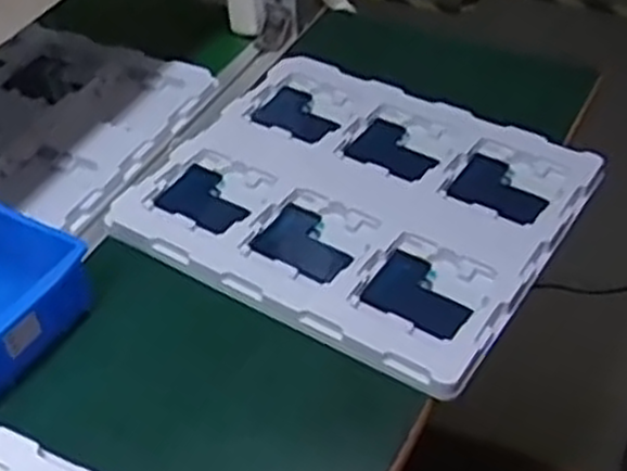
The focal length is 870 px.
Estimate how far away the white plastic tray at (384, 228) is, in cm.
71.0
